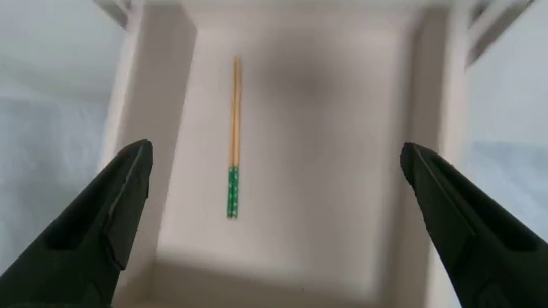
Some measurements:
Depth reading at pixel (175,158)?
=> roughly 49.7 cm
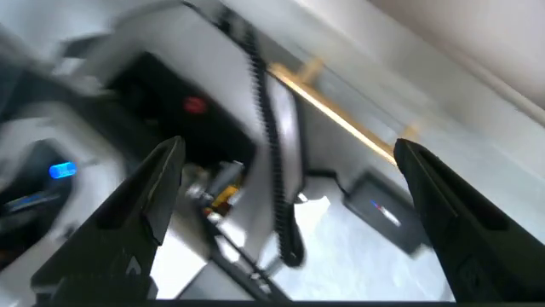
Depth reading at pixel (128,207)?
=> roughly 8.0 cm
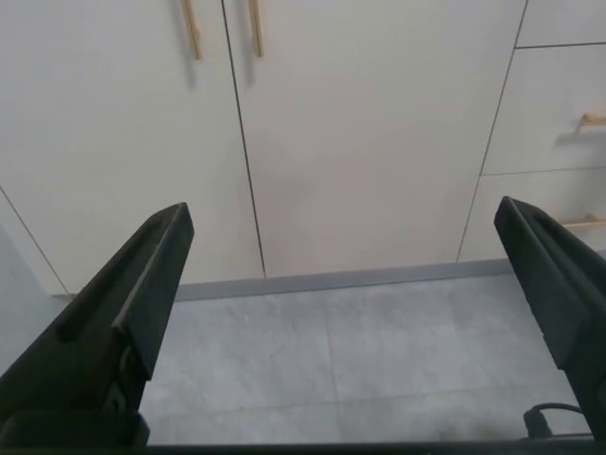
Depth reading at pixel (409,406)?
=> roughly 72.6 cm
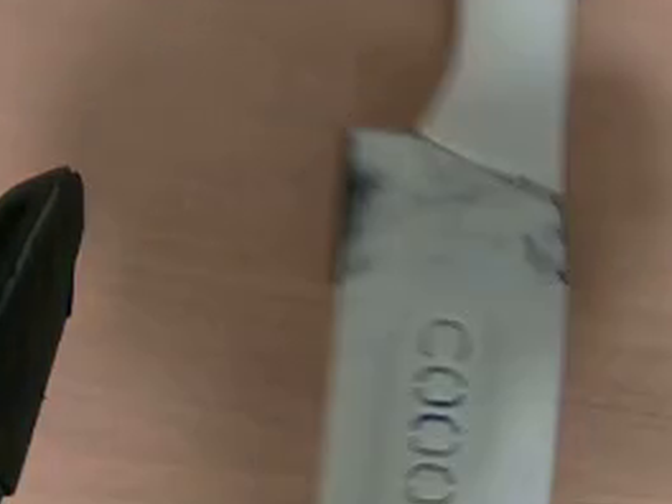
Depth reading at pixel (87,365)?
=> roughly 17.4 cm
